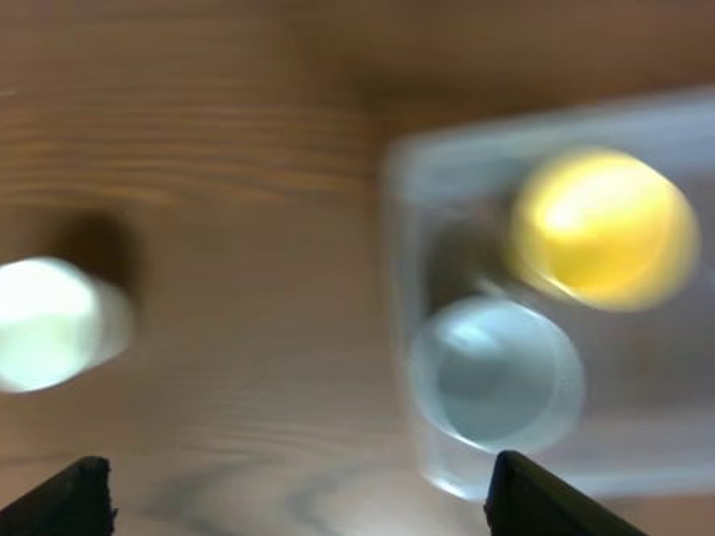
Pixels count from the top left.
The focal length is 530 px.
(1) gripper has to go left to reach the white cup at [33, 323]?
Solution: Yes.
(2) After a 0.5 m push forward along its pointing axis, is the end effector still shy of the white cup at [33, 323]?
Solution: No.
(3) From where this photo was taken, how far away is the container at [416, 163], in m? Use a full sentence.
Solution: The container at [416, 163] has a depth from the camera of 0.372 m.
(4) Would you say the container at [416, 163] is left or right of the gripper? Use a full sentence.
Solution: To reach the container at [416, 163], the hand has to go right.
